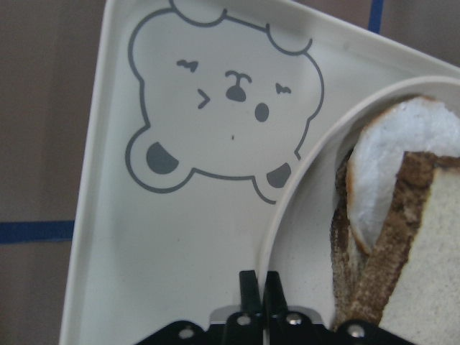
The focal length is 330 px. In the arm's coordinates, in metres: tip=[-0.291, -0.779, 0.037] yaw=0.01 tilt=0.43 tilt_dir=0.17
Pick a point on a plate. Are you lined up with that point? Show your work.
Plate: at (296, 251)
Going straight down, the gripper lands at: (227, 270)
Error right in the picture ≈ 0.037 m
Error up in the picture ≈ 0.010 m
Picture right, in the arm's axes = (cos(yaw), sin(yaw)) = (cos(0.01), sin(0.01)) = (1.000, 0.010)
Picture up, in the arm's axes = (-sin(yaw), cos(yaw)) = (-0.010, 1.000)
Move = error right · picture right + error up · picture up = 0.037 · (1.000, 0.010) + 0.010 · (-0.010, 1.000) = (0.037, 0.010) m
Goal = tip + move = (-0.291, -0.779) + (0.037, 0.010) = (-0.254, -0.769) m
Distance to move = √(0.037² + 0.010²) = 0.038 m
Lined up (within 0.02 m)? 0.038 ≥ 0.02, so no
